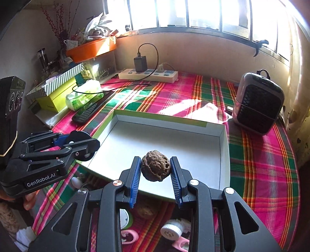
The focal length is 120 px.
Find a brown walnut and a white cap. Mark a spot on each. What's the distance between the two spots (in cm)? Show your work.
Brown walnut: pixel (155, 167), depth: about 10.1 cm
White cap: pixel (171, 231), depth: about 10.2 cm
Difference in the image plane: about 8.9 cm
Depth difference = 10.2 - 10.1 = 0.1 cm
Total distance = sqrt(difference in the image plane^2 + depth difference^2) = sqrt(8.9^2 + 0.1^2) = 8.9 cm
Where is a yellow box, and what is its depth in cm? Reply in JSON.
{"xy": [56, 96], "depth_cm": 33.7}
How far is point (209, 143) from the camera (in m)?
0.214
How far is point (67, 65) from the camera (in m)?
0.423
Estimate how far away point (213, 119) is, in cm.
26.2
